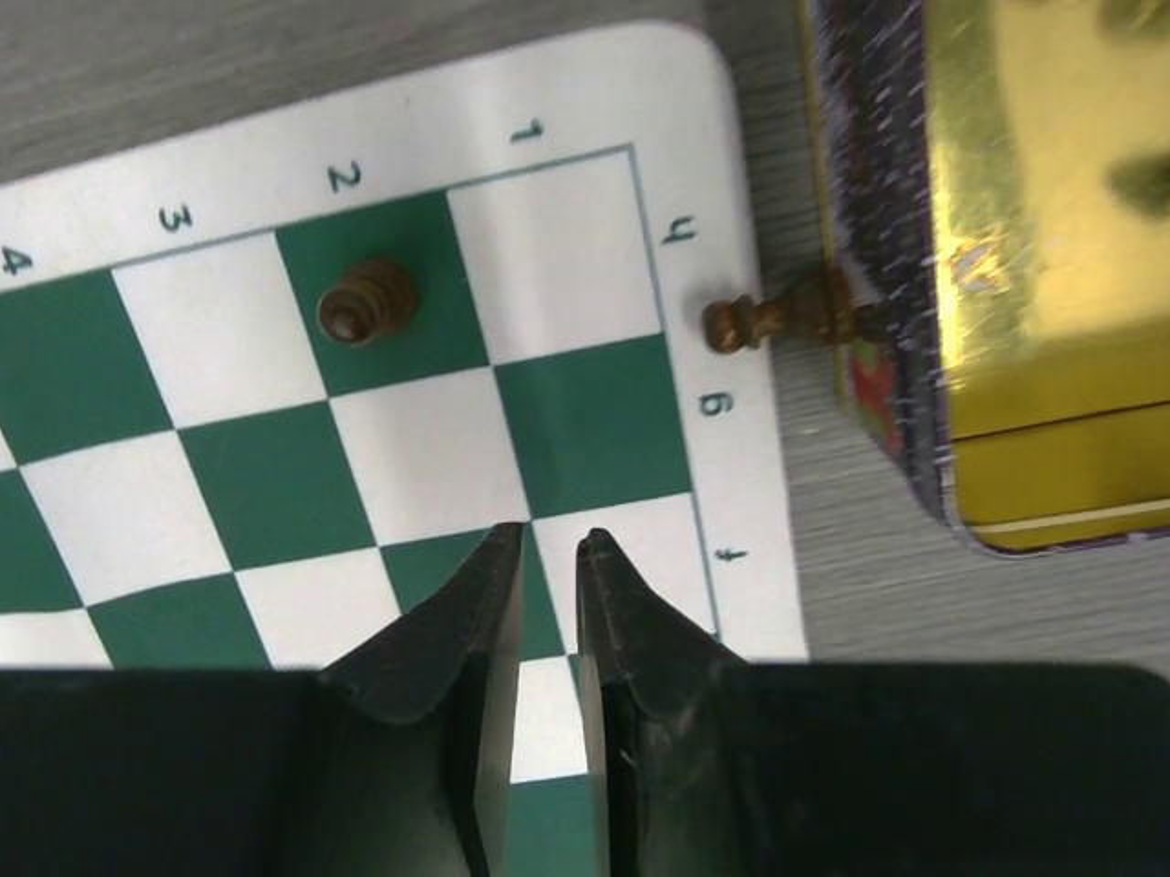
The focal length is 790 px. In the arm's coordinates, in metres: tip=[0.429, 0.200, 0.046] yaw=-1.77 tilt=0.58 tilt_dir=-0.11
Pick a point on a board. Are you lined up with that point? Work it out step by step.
Board: pixel (127, 479)
Spot straight below the gripper: (555, 490)
Gap right in the picture: about -0.099 m
Gap up in the picture: about 0.001 m
Picture right, in the arm's axes = (cos(yaw), sin(yaw)) = (cos(-1.77), sin(-1.77)) = (-0.198, -0.980)
Picture up, in the arm's axes = (-sin(yaw), cos(yaw)) = (0.980, -0.198)
Move = gap right * picture right + gap up * picture up = -0.099 * (-0.198, -0.980) + 0.001 * (0.980, -0.198) = (0.021, 0.097) m
New position = tip + move = (0.429, 0.200) + (0.021, 0.097) = (0.450, 0.297) m
Distance to move = sqrt(0.021^2 + 0.097^2) = 0.099 m
Lined up (within 0.02 m)? 0.099 >= 0.02, so no
